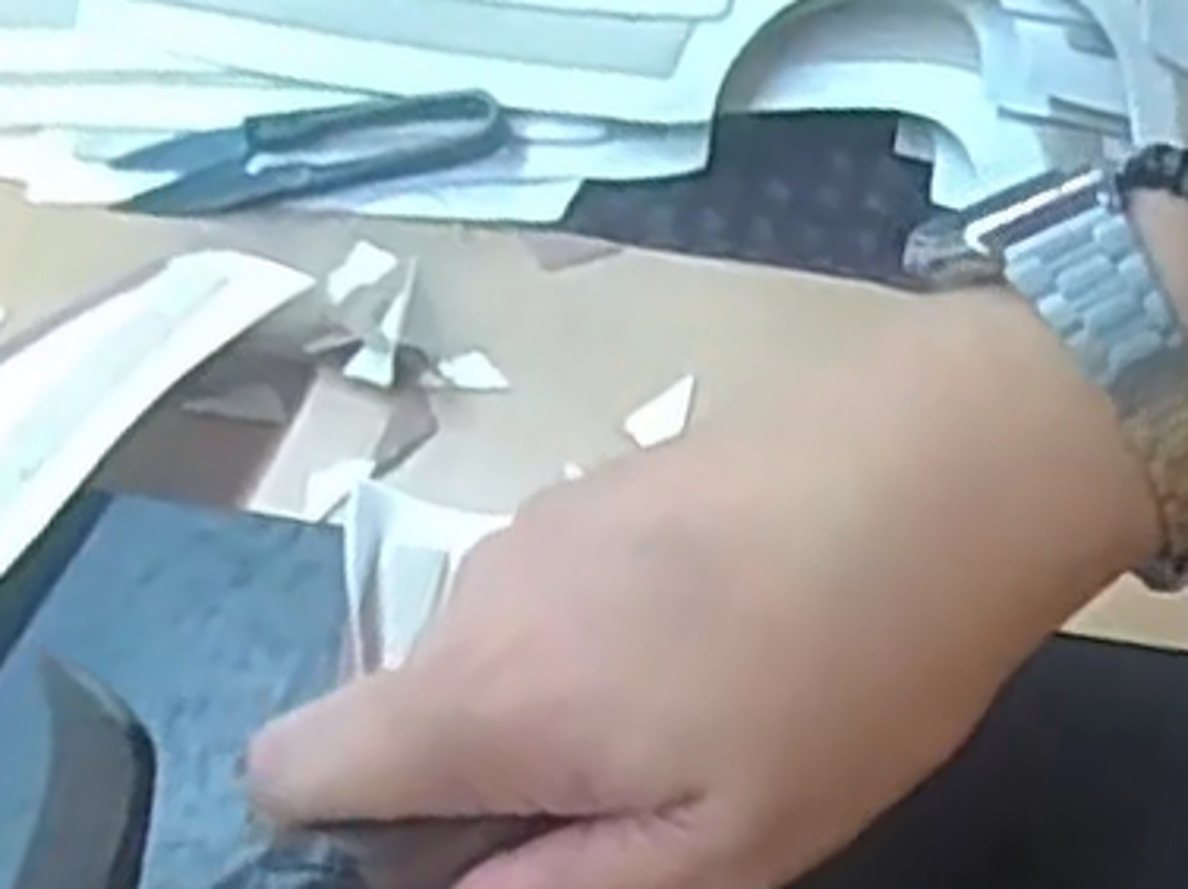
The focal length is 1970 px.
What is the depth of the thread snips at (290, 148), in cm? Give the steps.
Edges: (132, 194), (512, 130)
True span ≈ 9.8 cm
Span in the image = √((512 − 132)² + (194 − 130)²) = 385 px
Distance = focal length × true span ÷ span in the image = 1970 × 9.8 ÷ 385 = 50.1 cm
